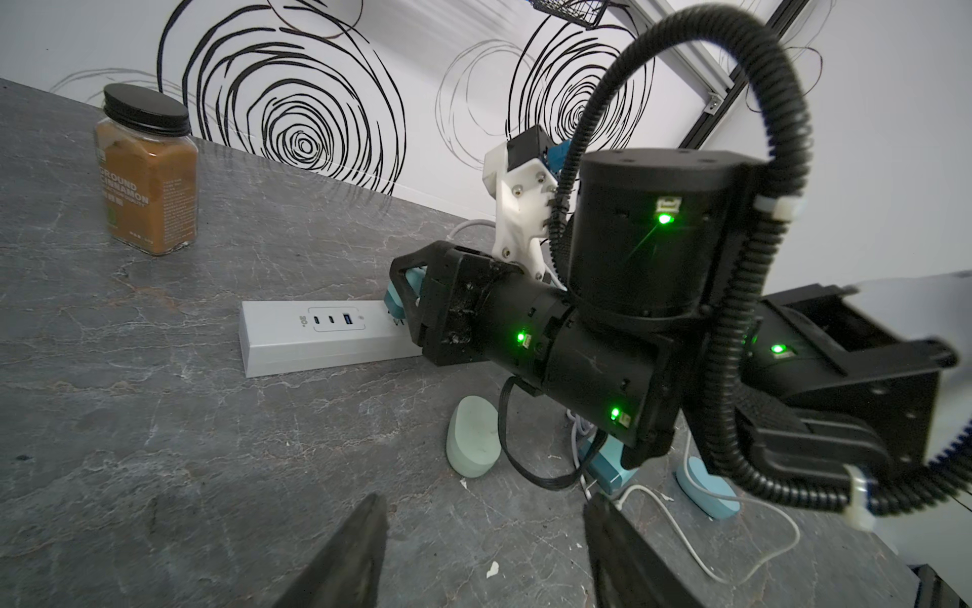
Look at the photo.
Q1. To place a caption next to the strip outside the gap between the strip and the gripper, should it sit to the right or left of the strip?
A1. left

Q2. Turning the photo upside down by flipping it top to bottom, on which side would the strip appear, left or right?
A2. left

